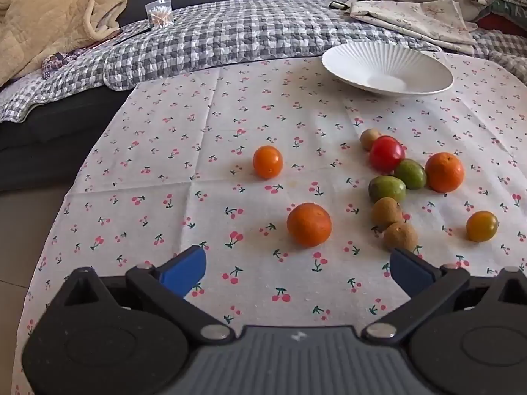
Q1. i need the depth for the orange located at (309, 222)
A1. 21.8 cm

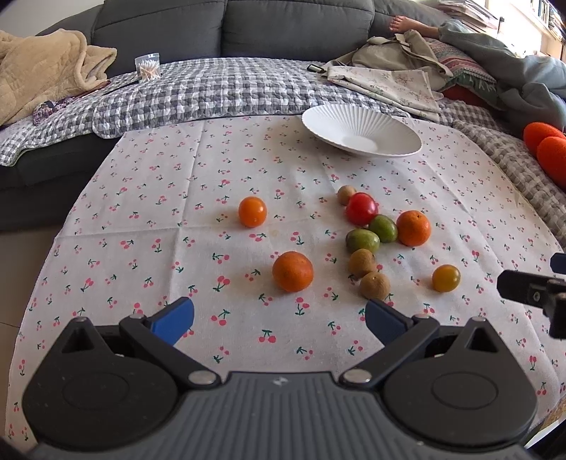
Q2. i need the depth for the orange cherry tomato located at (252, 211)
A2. 27.8 cm

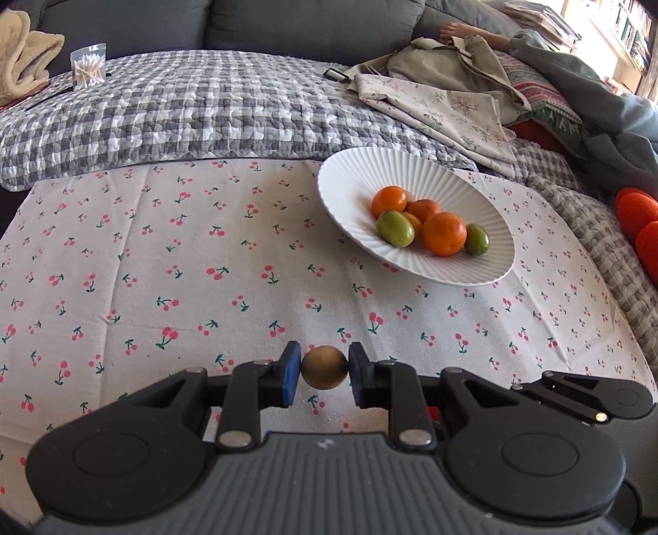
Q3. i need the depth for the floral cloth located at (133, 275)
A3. 21.2 cm

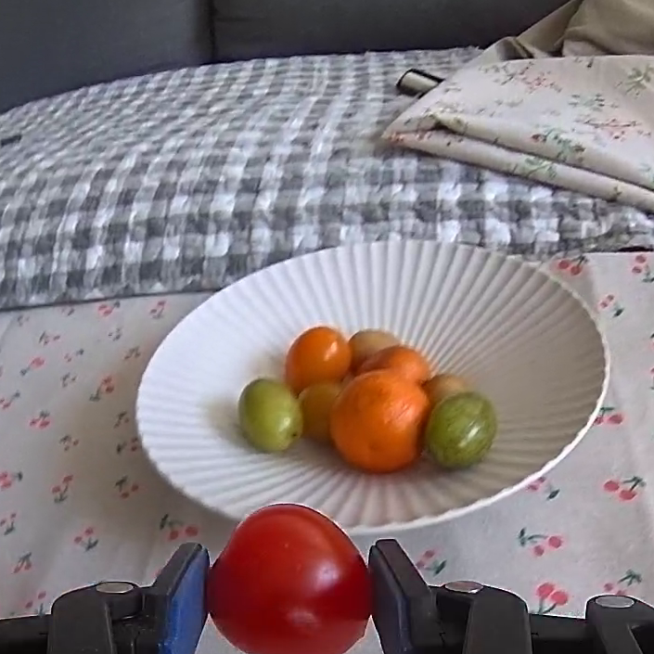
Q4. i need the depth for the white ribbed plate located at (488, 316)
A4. 34.2 cm

